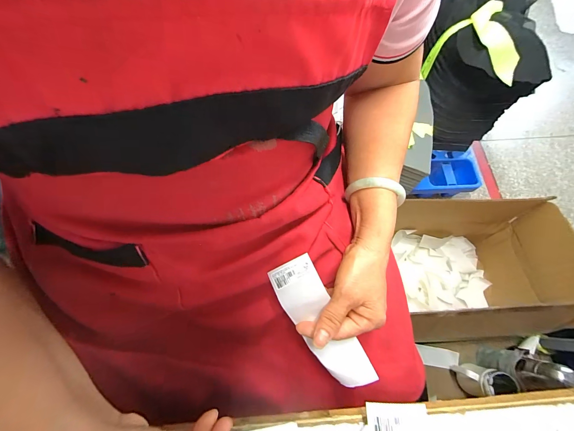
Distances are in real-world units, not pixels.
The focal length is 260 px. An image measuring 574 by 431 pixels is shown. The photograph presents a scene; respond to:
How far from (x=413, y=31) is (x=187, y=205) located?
256mm

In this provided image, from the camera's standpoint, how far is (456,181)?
105.2 centimetres

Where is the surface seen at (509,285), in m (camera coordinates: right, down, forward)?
(0.748, 0.234, 0.888)

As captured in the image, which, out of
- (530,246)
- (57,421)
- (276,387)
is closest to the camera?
(57,421)

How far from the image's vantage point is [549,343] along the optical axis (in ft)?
2.644

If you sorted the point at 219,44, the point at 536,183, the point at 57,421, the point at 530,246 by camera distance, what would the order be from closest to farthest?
the point at 219,44 → the point at 57,421 → the point at 530,246 → the point at 536,183

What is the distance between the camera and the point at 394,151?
0.311 m

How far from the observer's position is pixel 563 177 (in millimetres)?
1222

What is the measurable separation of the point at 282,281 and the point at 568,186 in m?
1.556

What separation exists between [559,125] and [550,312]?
1.058 m

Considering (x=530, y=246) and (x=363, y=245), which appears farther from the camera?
(x=530, y=246)

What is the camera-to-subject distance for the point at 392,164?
1.014ft

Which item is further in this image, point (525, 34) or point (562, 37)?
point (562, 37)

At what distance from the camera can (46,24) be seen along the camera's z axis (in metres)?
0.107

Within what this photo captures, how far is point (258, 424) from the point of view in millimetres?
243

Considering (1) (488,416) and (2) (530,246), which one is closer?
(1) (488,416)

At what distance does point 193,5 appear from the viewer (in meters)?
0.126

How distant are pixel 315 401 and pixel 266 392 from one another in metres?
0.068

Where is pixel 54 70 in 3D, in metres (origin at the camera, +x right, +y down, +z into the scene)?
(-0.102, -0.063, 0.115)

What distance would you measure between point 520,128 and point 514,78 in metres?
0.778

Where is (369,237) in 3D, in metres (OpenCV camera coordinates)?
(0.089, 0.024, 0.285)

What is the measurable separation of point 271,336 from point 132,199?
0.246 meters

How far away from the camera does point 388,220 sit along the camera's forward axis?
29.0 centimetres
